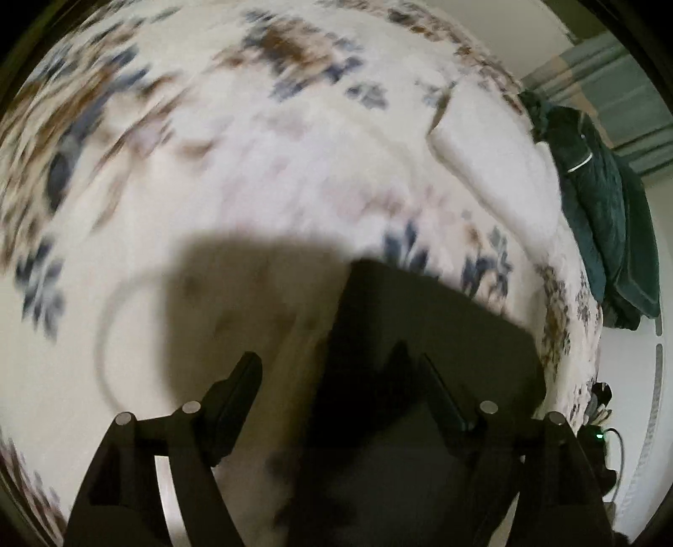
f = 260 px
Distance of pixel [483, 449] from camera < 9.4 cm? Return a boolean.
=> true
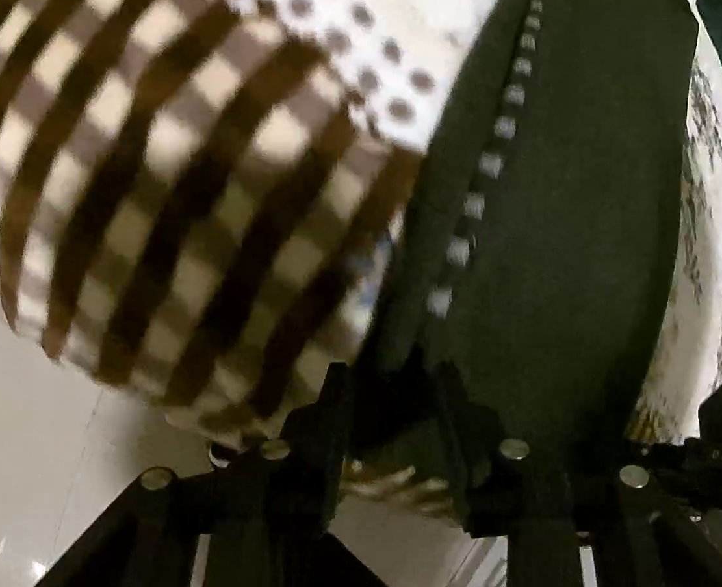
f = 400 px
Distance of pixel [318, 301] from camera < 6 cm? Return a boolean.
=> false
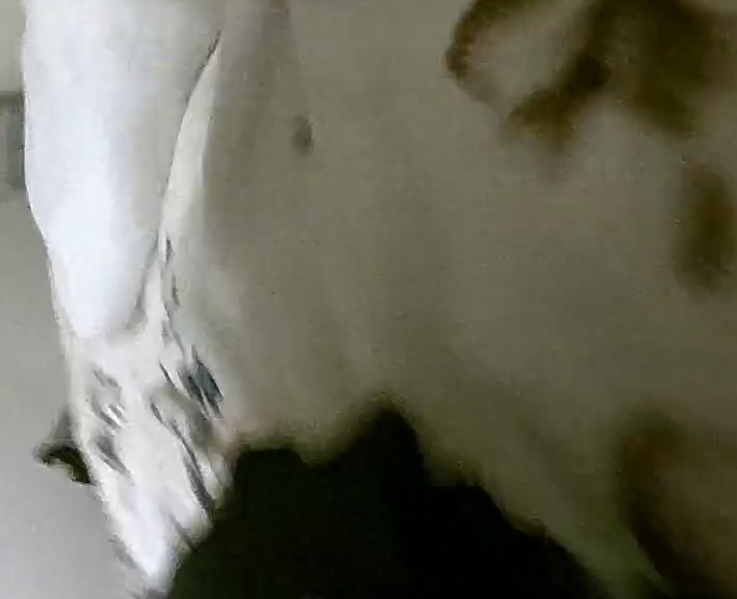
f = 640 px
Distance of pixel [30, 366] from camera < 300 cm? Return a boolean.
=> true
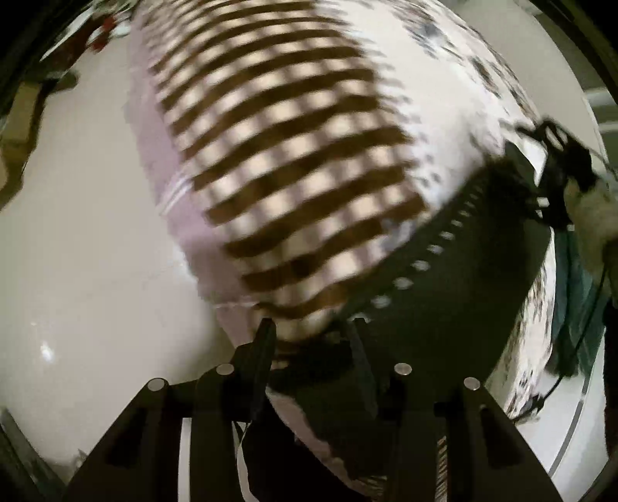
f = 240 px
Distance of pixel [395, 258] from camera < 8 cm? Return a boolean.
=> false
